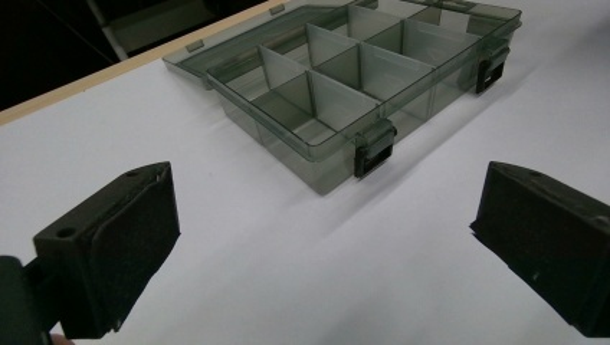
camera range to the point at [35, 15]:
132 cm
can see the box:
yes
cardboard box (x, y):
no cardboard box visible
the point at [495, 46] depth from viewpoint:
21 cm
